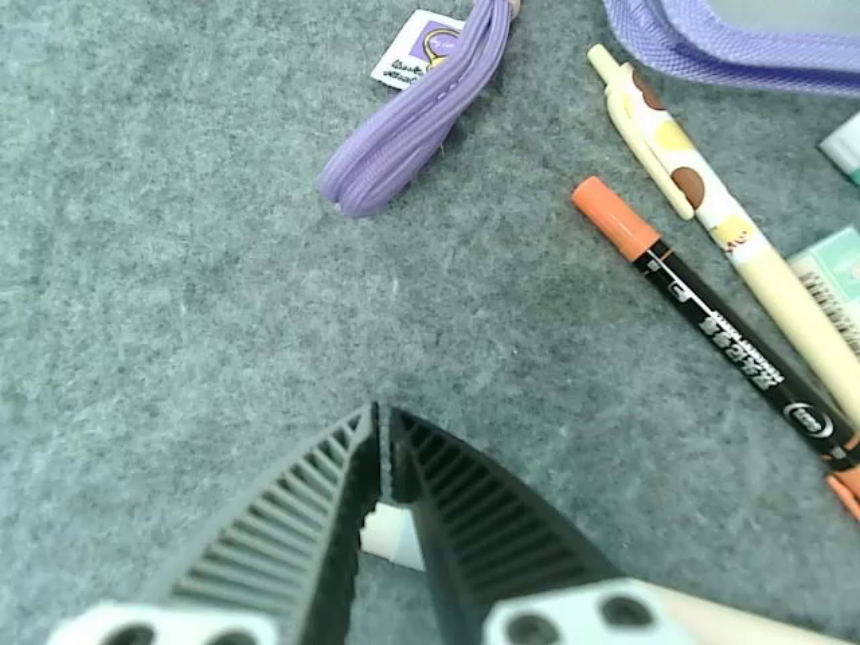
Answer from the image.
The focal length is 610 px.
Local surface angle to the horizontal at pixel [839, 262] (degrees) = 13
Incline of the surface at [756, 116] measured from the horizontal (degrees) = 0
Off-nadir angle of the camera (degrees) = 16
